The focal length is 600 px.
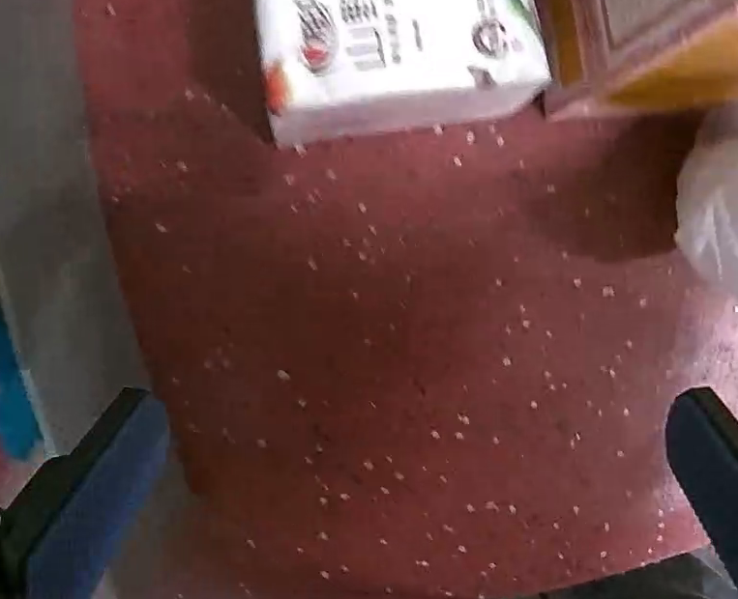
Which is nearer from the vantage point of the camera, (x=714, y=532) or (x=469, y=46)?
(x=714, y=532)

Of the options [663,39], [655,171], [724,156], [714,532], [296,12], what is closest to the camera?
[714,532]

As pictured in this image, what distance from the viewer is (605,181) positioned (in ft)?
0.782

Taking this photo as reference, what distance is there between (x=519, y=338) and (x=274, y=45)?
0.152 m

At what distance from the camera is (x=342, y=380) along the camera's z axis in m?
0.244

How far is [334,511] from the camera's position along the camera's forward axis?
0.820 ft

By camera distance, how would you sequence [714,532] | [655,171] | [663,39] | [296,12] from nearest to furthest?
[714,532] → [663,39] → [296,12] → [655,171]

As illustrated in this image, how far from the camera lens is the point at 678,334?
246 mm

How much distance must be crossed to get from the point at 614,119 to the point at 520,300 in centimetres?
9.1

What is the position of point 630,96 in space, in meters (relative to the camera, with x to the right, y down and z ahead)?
(0.094, -0.072, 0.190)

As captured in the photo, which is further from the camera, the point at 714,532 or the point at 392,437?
the point at 392,437

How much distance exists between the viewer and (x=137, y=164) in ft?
0.761

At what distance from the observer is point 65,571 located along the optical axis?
0.071 m

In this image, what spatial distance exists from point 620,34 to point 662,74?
0.021 metres

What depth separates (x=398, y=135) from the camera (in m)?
0.235

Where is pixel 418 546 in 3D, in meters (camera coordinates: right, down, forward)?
(0.021, 0.113, 0.253)

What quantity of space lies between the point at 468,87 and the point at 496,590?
0.225 m

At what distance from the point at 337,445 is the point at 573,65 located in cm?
17.9

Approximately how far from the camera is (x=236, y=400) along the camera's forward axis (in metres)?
0.244

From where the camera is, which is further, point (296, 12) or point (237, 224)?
point (237, 224)

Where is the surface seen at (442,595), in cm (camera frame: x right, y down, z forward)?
(3.2, 14.2, 25.6)

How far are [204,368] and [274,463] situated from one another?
50mm

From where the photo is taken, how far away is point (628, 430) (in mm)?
250
